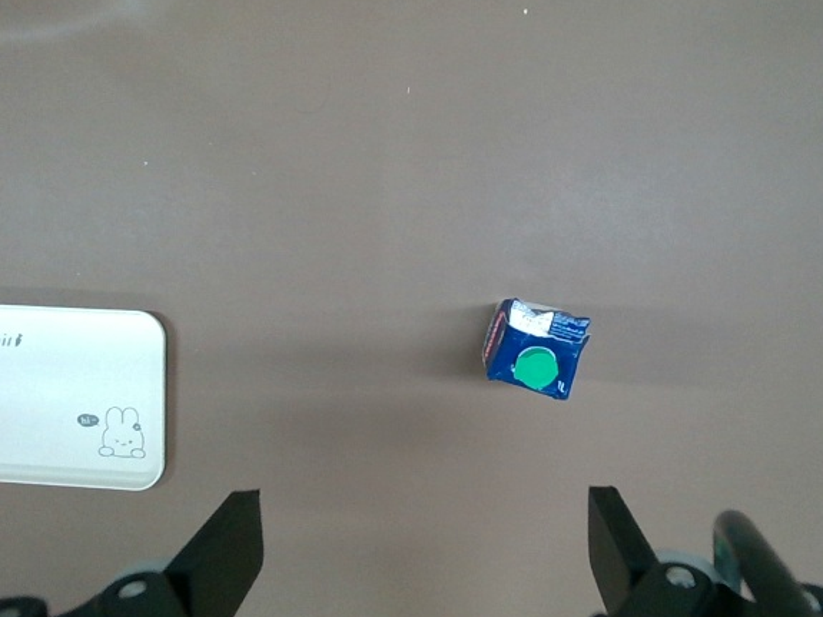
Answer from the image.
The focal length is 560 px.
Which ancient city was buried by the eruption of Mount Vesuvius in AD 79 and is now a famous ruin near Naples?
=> Pompeii
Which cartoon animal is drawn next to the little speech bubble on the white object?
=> A bunny
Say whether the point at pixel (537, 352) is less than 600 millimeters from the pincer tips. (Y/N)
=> Y
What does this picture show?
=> A small blue box with a green circle on it and a white rounded object with a bunny drawing lie on a plain surface, with black gripper fingers at the bottom edge.
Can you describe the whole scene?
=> The camera looks down on a plain grayish-brown surface that is mostly empty. A small blue box with a green circle sits right of center, and a white object with rounded corners and a bunny drawing is partly cut off at the left edge. Two black gripper fingers reach in from the bottom corners.
